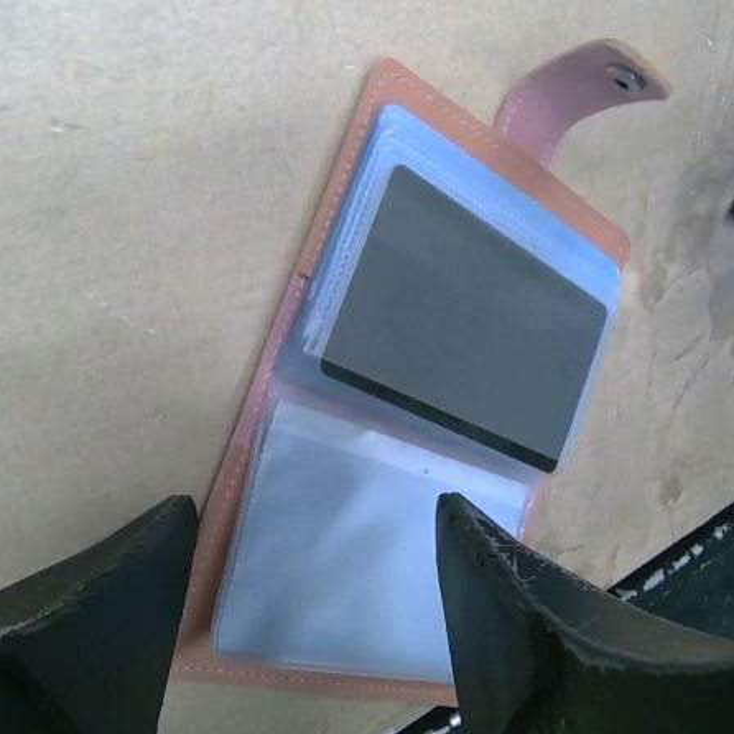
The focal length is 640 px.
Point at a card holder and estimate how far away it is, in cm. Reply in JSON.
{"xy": [338, 410], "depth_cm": 16.2}
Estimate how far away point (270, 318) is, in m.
0.15
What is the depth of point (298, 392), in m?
0.16
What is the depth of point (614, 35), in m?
0.19
